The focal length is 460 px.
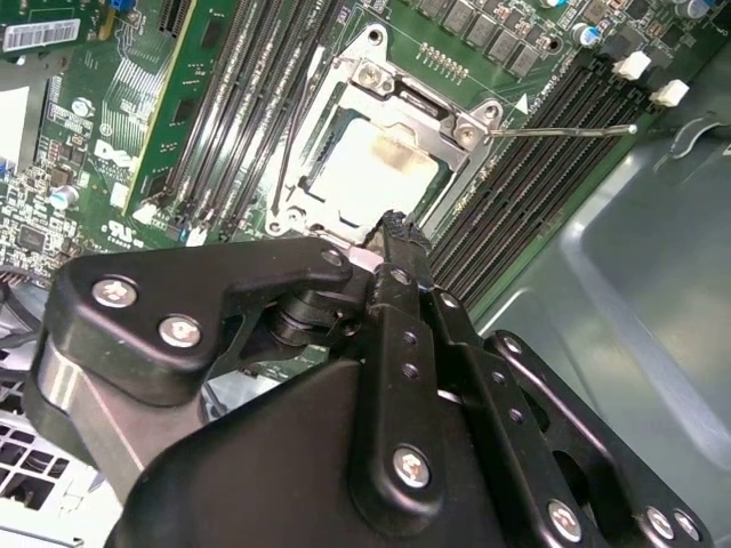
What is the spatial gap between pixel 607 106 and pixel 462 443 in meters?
0.163

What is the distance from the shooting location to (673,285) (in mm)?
155

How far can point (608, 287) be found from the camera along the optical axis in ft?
0.591

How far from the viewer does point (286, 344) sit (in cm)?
10.8

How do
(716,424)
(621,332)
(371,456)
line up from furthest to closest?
1. (621,332)
2. (716,424)
3. (371,456)

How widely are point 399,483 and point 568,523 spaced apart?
27mm

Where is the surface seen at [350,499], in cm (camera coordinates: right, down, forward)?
(-0.2, 3.1, 6.1)

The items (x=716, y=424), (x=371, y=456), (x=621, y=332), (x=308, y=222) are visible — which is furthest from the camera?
(x=308, y=222)

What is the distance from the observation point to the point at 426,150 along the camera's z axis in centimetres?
19.0

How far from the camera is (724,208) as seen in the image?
0.151 meters

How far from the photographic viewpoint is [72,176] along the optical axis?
0.667 feet

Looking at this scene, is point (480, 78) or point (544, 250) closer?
point (480, 78)

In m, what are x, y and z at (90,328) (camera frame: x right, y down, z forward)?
(-0.038, 0.008, 0.063)

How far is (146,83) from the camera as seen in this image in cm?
18.2

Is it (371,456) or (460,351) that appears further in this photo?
(460,351)

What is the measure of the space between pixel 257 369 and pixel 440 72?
0.610ft

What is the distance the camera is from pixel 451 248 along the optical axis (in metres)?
0.221

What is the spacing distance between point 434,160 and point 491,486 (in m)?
0.145

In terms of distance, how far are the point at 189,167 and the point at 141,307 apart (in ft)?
0.473

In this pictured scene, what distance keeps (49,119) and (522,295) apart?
0.749ft

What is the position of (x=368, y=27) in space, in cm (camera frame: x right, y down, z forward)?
(0.2, -9.2, 17.0)

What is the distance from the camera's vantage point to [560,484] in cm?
7.2
